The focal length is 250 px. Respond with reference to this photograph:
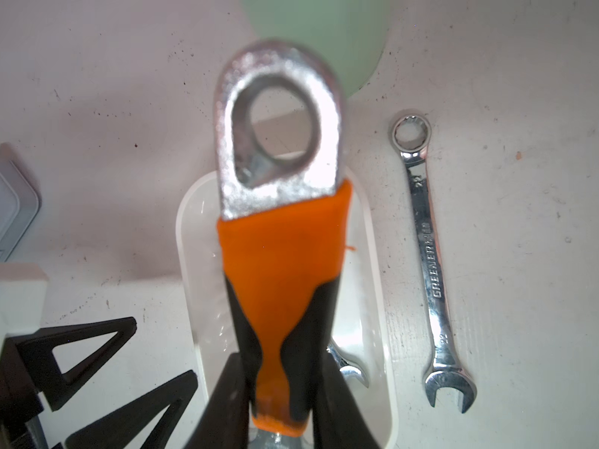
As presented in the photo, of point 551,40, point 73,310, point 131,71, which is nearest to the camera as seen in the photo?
point 551,40

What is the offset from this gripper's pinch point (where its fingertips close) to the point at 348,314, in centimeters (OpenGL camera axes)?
(5.3, -3.5, -16.5)

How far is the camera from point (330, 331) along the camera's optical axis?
0.233 feet

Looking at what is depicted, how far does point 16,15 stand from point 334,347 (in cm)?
55.2

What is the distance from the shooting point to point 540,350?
234 mm

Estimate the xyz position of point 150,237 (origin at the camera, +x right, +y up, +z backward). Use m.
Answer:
(-0.181, -0.015, -0.296)

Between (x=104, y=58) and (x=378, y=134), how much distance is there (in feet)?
1.09

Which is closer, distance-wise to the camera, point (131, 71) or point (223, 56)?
point (223, 56)

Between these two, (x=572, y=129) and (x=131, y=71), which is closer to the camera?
(x=572, y=129)

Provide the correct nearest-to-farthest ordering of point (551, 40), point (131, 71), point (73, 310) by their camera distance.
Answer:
point (551, 40)
point (131, 71)
point (73, 310)

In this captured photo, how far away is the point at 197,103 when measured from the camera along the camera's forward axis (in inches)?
10.82

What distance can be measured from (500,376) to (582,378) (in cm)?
6.2

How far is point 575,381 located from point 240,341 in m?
0.32

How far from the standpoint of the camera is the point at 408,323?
9.92 inches

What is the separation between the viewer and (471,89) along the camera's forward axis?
0.752 feet

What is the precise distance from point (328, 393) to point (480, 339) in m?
0.25

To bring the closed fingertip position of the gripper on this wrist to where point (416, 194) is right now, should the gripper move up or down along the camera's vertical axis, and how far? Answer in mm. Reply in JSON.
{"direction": "up", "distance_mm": 76}

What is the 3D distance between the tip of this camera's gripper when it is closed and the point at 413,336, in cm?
20.1

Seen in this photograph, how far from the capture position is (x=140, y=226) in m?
0.30

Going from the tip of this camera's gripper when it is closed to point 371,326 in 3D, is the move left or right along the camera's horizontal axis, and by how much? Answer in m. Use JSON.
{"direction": "right", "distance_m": 0.076}

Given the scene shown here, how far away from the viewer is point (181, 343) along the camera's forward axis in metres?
0.30

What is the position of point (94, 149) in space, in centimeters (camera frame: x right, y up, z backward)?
(-25.7, 8.7, -30.2)

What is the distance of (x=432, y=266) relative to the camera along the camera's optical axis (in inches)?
9.46

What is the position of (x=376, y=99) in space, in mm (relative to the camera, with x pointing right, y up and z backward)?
(73, 111, -243)

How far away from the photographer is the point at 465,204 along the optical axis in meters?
0.23

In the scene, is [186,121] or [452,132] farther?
[186,121]

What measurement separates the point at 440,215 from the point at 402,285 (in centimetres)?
7.1
